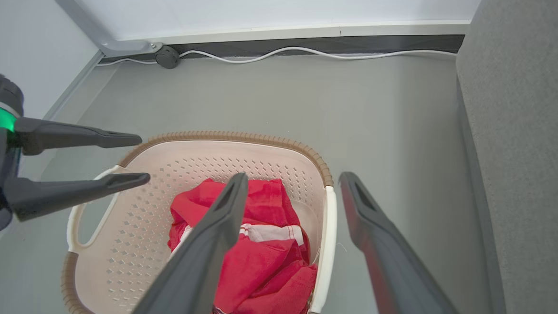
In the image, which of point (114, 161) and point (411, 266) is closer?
point (411, 266)

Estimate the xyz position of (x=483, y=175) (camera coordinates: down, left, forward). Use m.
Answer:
(0.018, -0.199, 0.221)

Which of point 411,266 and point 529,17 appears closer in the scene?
point 411,266

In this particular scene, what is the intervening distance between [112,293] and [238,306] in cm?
14.4

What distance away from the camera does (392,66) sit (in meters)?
0.441

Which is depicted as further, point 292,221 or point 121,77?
point 121,77

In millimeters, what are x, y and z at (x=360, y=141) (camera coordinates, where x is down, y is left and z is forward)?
(-25, -131, 377)

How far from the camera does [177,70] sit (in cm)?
58.4

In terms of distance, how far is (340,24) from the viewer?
45.6 centimetres

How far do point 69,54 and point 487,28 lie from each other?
752 millimetres

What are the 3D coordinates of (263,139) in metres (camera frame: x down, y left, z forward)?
(-0.020, 0.016, 0.264)

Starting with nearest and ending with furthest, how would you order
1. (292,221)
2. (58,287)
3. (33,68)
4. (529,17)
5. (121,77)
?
(529,17) < (292,221) < (58,287) < (33,68) < (121,77)

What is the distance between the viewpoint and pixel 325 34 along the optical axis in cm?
47.2

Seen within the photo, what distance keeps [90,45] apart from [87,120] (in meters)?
0.181

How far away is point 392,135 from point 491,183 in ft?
0.571

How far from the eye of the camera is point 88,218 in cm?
42.3

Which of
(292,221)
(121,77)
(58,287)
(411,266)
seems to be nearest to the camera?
(411,266)

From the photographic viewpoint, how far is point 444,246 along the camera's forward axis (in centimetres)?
27.5

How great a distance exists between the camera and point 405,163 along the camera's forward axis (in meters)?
0.340

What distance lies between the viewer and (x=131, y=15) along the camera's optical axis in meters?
0.537

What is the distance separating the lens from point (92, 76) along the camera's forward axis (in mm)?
591

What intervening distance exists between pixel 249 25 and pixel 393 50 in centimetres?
29.6

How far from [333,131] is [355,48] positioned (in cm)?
20.3
